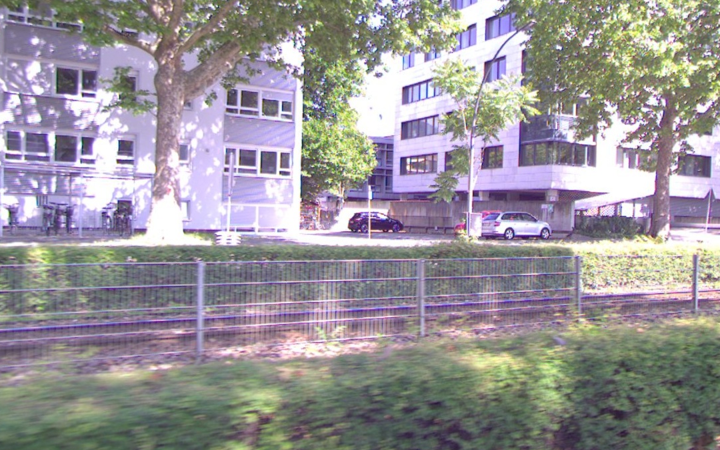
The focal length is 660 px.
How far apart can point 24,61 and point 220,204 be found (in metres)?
10.5

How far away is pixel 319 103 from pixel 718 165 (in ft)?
108

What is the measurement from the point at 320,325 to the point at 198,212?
2594cm

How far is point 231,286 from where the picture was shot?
9.82m

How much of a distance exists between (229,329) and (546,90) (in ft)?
102

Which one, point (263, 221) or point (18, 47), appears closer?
point (18, 47)

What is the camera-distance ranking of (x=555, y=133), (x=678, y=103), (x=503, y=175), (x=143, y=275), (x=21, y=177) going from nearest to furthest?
(x=143, y=275) → (x=678, y=103) → (x=21, y=177) → (x=555, y=133) → (x=503, y=175)

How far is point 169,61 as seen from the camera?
69.7 ft

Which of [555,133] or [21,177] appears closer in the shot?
[21,177]

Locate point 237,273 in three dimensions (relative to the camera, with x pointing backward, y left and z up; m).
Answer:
(-9.94, 1.83, -0.70)

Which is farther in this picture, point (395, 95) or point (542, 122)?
point (395, 95)

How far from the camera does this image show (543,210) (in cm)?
3776

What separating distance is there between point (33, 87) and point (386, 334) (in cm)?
2741

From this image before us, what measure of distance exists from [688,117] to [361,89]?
91.8 ft

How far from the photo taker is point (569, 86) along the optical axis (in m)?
35.1

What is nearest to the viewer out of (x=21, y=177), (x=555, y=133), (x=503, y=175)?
(x=21, y=177)

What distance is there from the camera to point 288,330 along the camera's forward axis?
304 inches

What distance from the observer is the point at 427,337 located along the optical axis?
7542mm

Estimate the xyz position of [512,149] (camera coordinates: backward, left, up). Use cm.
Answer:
(-4814, -1127, 535)

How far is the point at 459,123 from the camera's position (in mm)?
28813

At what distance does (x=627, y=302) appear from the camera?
423 inches

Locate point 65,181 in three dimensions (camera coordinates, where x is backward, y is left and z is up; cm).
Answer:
(-2657, 1170, 169)

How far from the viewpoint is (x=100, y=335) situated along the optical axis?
283 inches
